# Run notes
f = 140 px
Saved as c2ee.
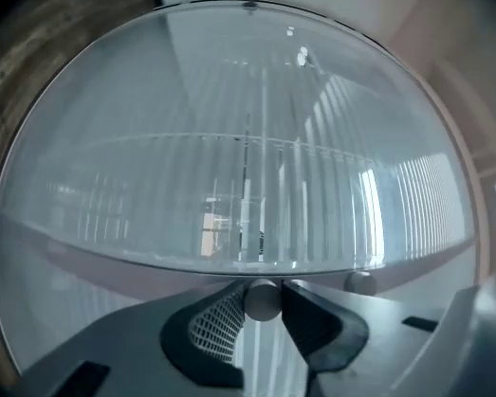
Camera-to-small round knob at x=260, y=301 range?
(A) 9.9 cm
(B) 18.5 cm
(A)
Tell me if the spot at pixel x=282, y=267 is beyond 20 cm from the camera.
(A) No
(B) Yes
(A)
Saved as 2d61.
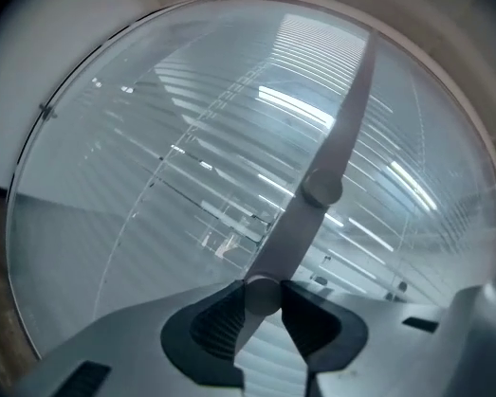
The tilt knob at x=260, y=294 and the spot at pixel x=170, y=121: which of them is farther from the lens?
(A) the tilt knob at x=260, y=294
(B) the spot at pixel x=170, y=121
(B)
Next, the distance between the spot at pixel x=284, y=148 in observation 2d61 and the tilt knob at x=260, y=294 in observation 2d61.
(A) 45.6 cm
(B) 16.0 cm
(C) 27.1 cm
(B)
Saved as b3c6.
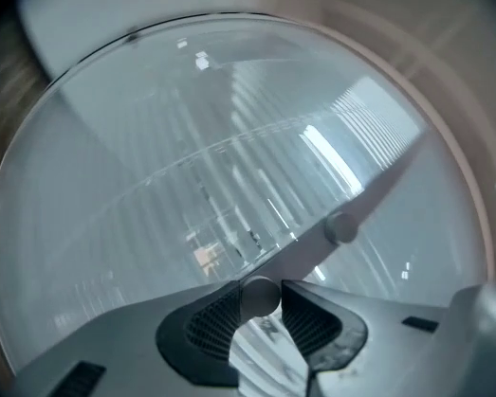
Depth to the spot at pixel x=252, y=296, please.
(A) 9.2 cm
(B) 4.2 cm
(A)
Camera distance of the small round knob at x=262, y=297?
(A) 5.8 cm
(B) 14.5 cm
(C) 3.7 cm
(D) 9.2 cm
(D)
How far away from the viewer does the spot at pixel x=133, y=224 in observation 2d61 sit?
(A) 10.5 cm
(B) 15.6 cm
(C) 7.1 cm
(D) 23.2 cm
(B)
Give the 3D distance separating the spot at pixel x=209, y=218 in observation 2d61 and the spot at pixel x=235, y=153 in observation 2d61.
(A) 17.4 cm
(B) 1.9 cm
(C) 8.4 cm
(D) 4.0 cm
(C)
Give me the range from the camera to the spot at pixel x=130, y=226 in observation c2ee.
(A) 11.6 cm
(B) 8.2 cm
(A)
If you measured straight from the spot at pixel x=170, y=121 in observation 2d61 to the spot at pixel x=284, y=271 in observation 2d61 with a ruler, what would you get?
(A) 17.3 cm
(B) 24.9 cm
(B)
